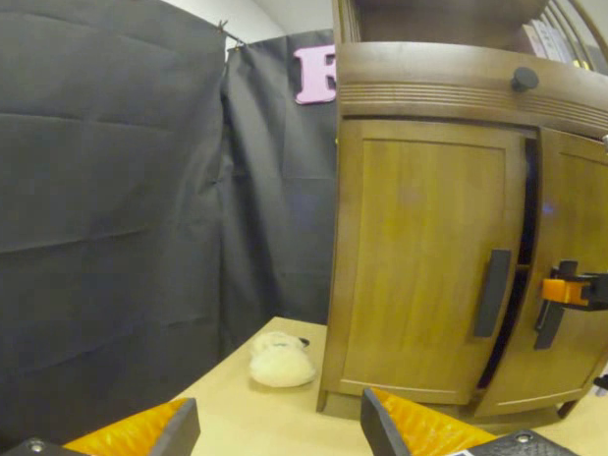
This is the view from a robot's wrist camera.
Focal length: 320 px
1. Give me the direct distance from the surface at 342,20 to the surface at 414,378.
0.793 m
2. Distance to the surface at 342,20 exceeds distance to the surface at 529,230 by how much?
0.073 m
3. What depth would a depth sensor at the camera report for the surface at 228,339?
1.368 m
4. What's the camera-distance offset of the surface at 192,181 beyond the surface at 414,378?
0.684 m
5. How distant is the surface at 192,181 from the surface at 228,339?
0.842 m
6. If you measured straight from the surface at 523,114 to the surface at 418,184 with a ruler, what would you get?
0.247 m
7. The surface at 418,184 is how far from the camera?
0.465 m
